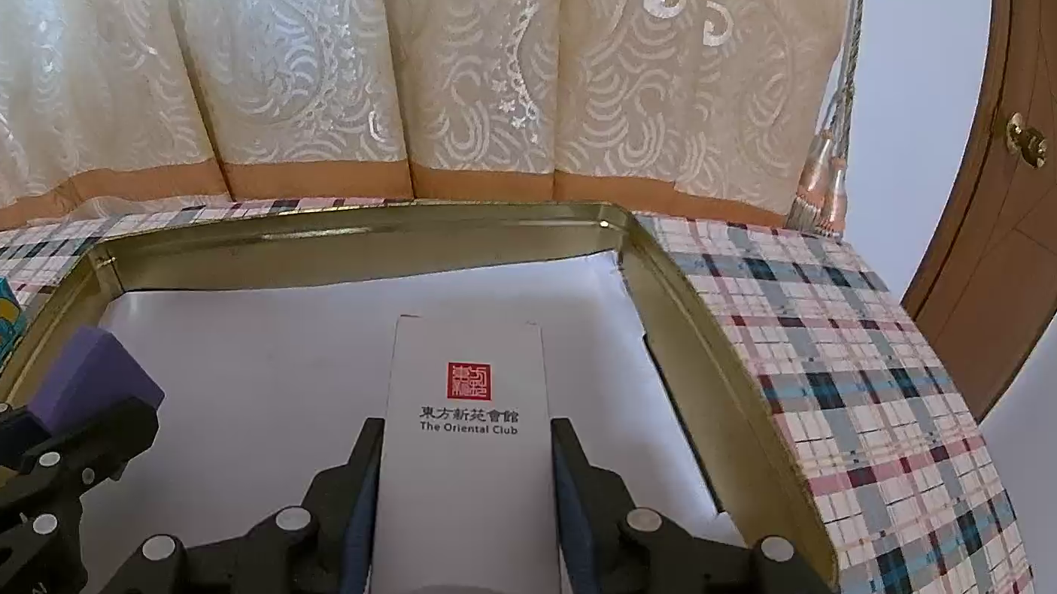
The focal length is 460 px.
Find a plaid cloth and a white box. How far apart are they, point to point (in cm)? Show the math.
Plaid cloth: pixel (761, 284), depth ≈ 25.6 cm
White box: pixel (465, 511), depth ≈ 9.4 cm
Difference in the image plane ≈ 20.3 cm
Depth difference = 25.6 - 9.4 = 16.2 cm
Straight-line distance = √(difference in the image plane² + depth difference²) = √(20.3² + 16.2²) = 26.0 cm
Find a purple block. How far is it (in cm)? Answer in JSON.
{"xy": [92, 372], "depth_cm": 10.6}
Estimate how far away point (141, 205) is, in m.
0.317
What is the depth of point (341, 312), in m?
0.215
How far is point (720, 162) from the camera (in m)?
0.279
